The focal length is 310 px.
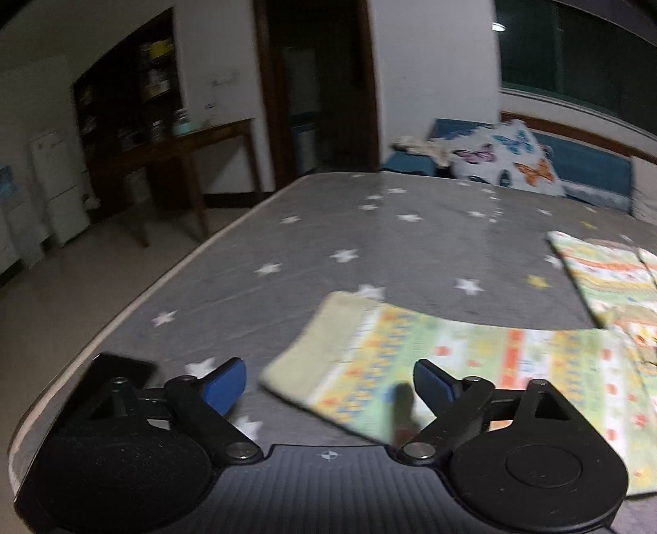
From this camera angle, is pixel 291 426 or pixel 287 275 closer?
pixel 291 426

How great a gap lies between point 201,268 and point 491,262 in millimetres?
305

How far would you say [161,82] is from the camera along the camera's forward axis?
2161 millimetres

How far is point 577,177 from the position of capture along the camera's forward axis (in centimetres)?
130.6

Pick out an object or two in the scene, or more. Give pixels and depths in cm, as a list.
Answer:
- dark phone [122, 367]: 18.5 cm
- wooden side table [180, 143]: 152.9 cm
- beige cuff [316, 349]: 19.5 cm

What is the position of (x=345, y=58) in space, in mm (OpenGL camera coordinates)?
(181, 2768, -2908)

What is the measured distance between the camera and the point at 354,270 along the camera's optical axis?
0.930 ft

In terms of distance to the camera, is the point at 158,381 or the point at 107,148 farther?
the point at 107,148

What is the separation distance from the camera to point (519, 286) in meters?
0.239

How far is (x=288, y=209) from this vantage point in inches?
17.19

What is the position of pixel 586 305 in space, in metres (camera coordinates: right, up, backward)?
(0.235, -0.016, -0.206)

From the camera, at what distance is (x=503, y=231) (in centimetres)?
33.0

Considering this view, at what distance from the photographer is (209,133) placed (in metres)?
1.684

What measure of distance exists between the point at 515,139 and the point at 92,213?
4503 mm

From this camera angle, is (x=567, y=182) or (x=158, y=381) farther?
(x=567, y=182)

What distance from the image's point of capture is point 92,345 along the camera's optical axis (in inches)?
8.57

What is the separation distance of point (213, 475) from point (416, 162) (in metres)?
1.354

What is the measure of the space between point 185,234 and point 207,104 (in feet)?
3.708
